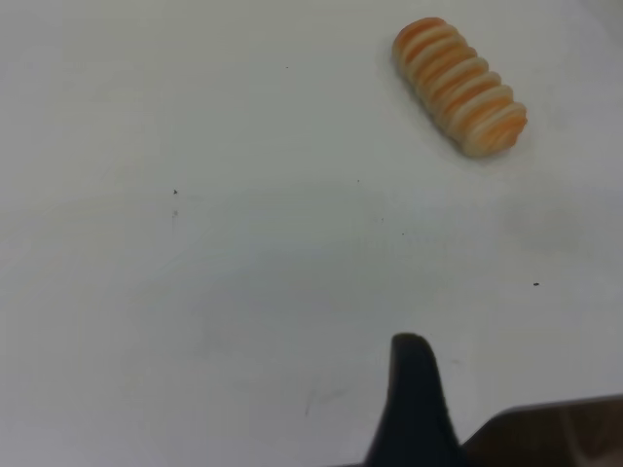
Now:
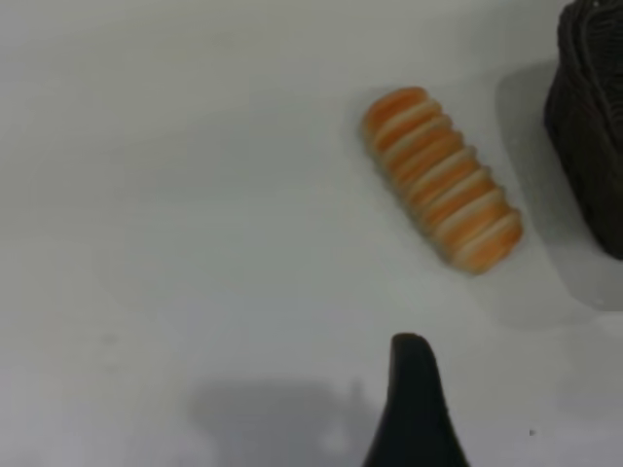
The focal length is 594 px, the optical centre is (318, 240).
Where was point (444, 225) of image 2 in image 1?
[458, 112]
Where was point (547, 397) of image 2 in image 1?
[551, 259]
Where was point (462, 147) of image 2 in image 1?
[475, 56]
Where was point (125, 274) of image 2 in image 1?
[191, 152]
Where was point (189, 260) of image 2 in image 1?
[243, 144]
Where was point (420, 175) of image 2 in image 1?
[438, 76]
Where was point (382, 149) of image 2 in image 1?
[408, 61]
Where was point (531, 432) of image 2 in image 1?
[535, 284]
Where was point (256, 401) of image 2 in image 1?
[292, 248]
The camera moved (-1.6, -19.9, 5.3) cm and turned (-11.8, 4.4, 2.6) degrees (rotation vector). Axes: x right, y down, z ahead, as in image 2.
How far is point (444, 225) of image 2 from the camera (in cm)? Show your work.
In image 1: (458, 112)
Lens distortion: small
Without the rotation = (458, 112) rotated by (11.8, -4.4, -2.6) degrees = (409, -27)
Parallax in y = -27 - 225 = -252 px
Pixels from centre = -27 - 240 = -267 px
Depth = (focal length * move down - pixels from centre * move ahead) / parallax = (594 * (-19.9) - (-267) * 5.3) / (-252) = (-11820.6 - (-1415.1)) / (-252) = -10405.5 / (-252) = 41.3 cm
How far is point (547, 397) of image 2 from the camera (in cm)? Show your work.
In image 1: (551, 259)
Lens distortion: small
Without the rotation = (551, 259) rotated by (11.8, -4.4, -2.6) degrees = (501, 127)
Parallax in y = 127 - 397 = -270 px
Pixels from centre = 127 - 240 = -113 px
Depth = (focal length * move down - pixels from centre * move ahead) / parallax = (594 * (-19.9) - (-113) * 5.3) / (-270) = (-11820.6 - (-598.9)) / (-270) = -11221.7 / (-270) = 41.6 cm
